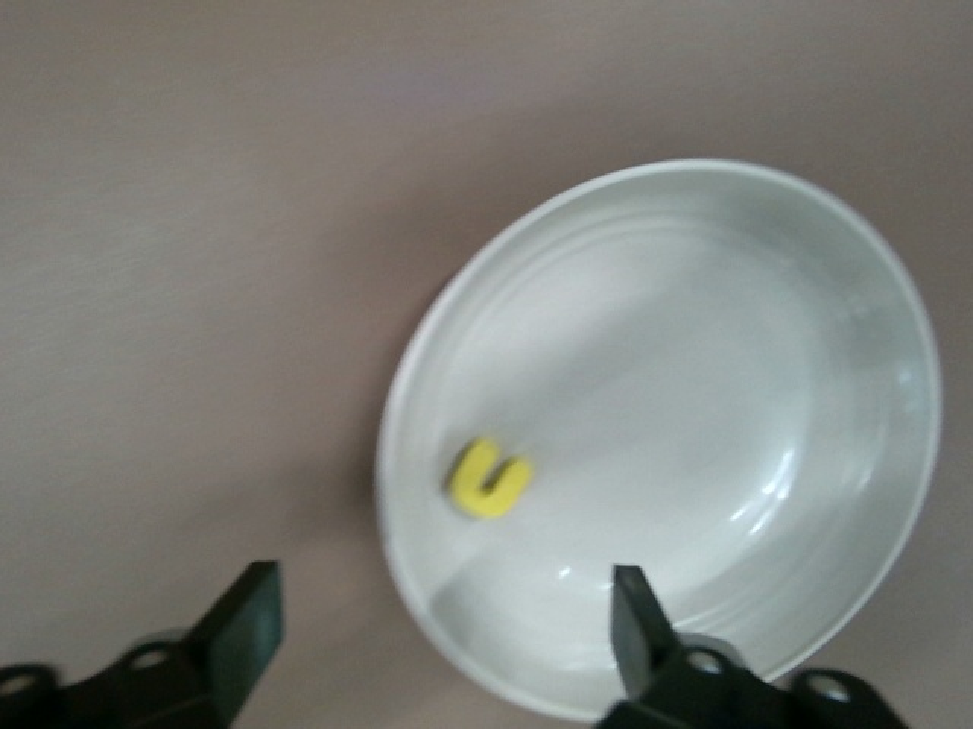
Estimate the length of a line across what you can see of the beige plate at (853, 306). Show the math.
Physical span ≈ 19.7 cm
Edge pixels: (377, 496), (938, 371)
Span in the image = √((938 - 377)² + (496 - 371)²) = 575 px
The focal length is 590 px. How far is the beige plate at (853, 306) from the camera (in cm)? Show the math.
Depth = focal length · physical span / span in the image = 590 · 19.7 / 575 = 20.2 cm
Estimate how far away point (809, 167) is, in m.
0.207
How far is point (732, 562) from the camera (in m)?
0.228
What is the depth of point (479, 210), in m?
0.192
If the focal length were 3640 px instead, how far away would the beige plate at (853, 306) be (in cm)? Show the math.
Depth = focal length · physical span / span in the image = 3640 · 19.7 / 575 = 124.7 cm
